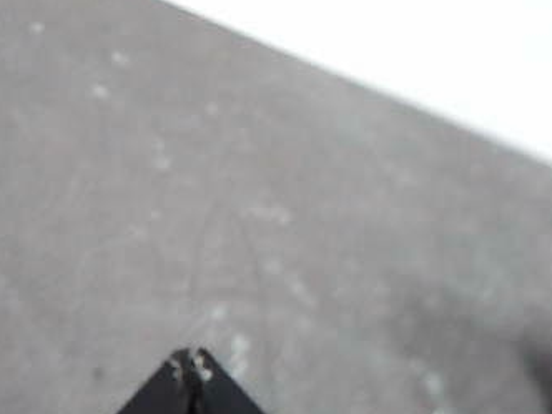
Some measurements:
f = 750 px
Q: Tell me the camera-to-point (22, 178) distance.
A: approximately 37.9 centimeters
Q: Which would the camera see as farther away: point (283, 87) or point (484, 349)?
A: point (283, 87)
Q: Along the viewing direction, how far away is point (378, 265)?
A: approximately 51.1 centimeters
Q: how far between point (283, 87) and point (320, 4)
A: approximately 13.4 centimeters
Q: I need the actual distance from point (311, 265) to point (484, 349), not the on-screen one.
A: approximately 12.4 centimeters
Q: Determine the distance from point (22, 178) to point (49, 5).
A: approximately 26.0 centimeters
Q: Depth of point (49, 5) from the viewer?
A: approximately 58.8 centimeters
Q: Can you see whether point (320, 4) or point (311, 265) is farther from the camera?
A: point (320, 4)
